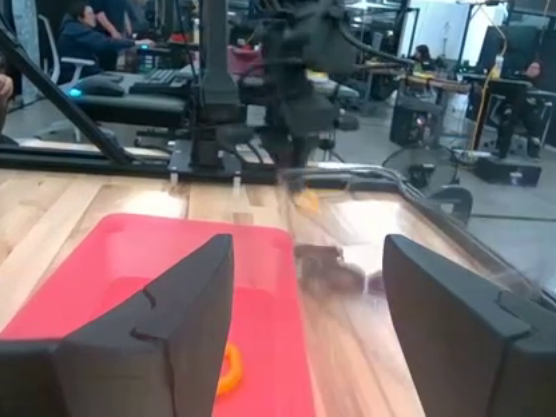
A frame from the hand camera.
the orange keychain at (235, 377) forward offset from the jaw tips along the gripper's axis: 16.1 cm.
TCP lateral offset to the orange keychain at (235, 377): Left by 3.8 cm.
up/down move to align with the orange keychain at (235, 377) (tool frame): Down by 20.4 cm.
